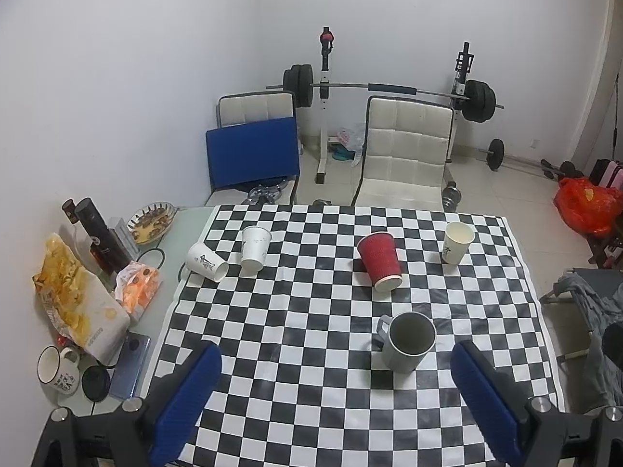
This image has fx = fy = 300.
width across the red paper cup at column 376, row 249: 6.9 centimeters
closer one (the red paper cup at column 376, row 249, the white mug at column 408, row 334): the white mug
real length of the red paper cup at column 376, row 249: 12.5 centimeters
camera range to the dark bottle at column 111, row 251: 55.2 centimeters
